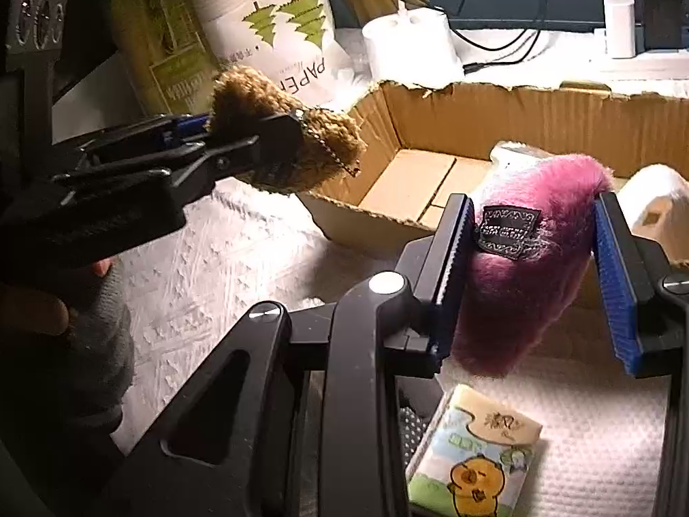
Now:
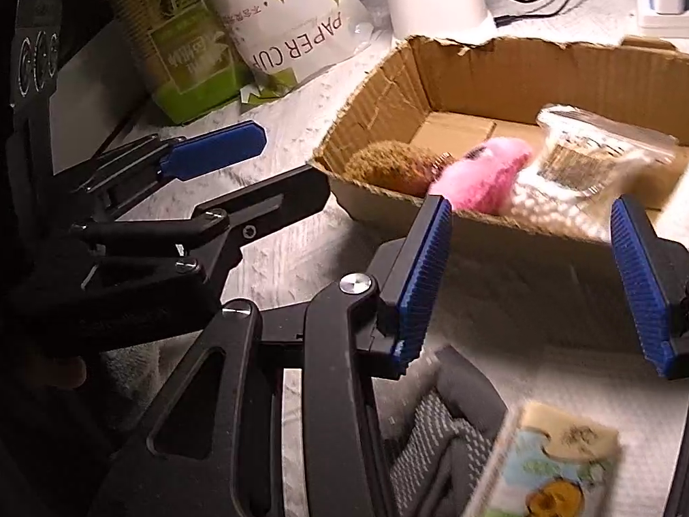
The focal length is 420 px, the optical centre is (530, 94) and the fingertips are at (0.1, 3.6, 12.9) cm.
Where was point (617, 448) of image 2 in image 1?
[539, 440]
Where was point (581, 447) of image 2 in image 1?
[503, 431]
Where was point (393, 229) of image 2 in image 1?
[367, 245]
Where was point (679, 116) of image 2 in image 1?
[617, 149]
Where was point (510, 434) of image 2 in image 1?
[441, 414]
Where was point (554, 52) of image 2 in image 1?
[503, 95]
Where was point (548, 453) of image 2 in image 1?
[472, 431]
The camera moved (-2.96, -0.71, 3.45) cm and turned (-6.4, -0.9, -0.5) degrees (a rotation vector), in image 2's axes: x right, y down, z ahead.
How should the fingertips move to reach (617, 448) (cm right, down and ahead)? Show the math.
Match in image 1: (539, 440)
Lens distortion: too large to triangulate
Depth: about 12.5 cm
Right of the camera: about 3.6 cm
Down from the camera: about 14.7 cm
Offset = (right, down, depth) - fingertips = (3.6, 14.7, 12.5) - (0.1, 3.6, 12.9) = (3.5, 11.1, -0.4) cm
Between the fingers? no
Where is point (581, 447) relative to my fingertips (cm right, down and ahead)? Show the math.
Match in image 1: (503, 431)
Lens distortion: too large to triangulate
Depth: about 11.7 cm
Right of the camera: about 1.9 cm
Down from the camera: about 13.5 cm
Offset = (right, down, depth) - fingertips = (1.9, 13.5, 11.7) - (0.1, 3.6, 12.9) = (1.8, 9.9, -1.2) cm
Between the fingers? no
